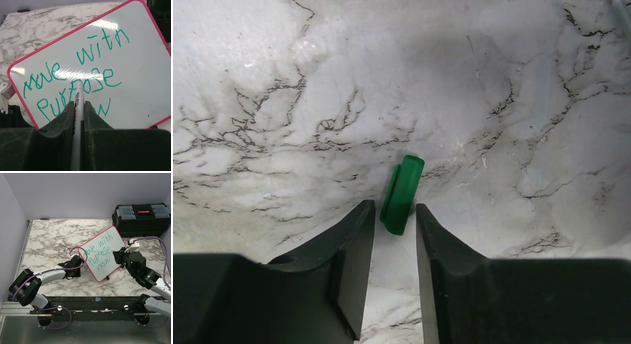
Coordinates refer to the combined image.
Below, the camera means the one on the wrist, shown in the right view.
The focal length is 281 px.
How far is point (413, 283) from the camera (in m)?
0.176
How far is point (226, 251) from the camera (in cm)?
14.7
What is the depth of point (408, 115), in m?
0.139
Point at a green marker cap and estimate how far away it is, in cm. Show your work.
Location: (403, 188)
Edges: (389, 231), (412, 155)
Size in pixels = sqrt((412 - 389)^2 + (231 - 155)^2) = 79 px
Actual size: about 4.4 cm
Depth = focal length * actual size / size in pixels = 281 * 4.4 / 79 = 15.7 cm
